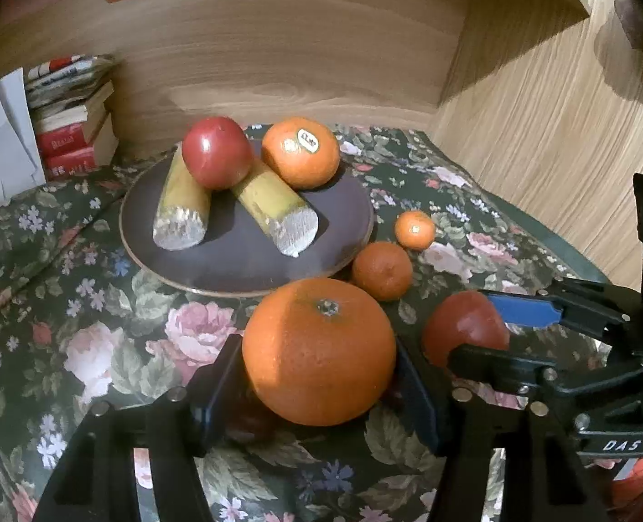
[request] What's the as-the-crow-flies distance from the plate located at (247, 269) to the spot at pixel (318, 140)?
[reply] 11.3 centimetres
[request] Which is closer: the orange located at (318, 351), the plate located at (247, 269)?
[reply] The orange
[request] Not the pixel distance, the real one: how far is the spot at pixel (352, 166) from the orange located at (318, 351)?
[reply] 25.5 centimetres
[request] What's the distance to the spot at pixel (491, 330) from the camera position?
[reply] 11.3 centimetres
